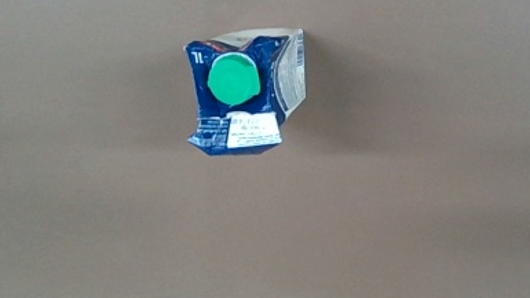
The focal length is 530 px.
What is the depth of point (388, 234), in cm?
57.8
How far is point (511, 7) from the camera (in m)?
0.52
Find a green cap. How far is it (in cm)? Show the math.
Pixel: (234, 81)
Opposite edges: (234, 52), (234, 105)
Apparent size = 105 - 52 = 53 px
Real size ≈ 3.4 cm
Distance from the camera = focal length × real size / apparent size = 530 × 3.4 / 53 = 34.0 cm
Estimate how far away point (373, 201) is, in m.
0.57
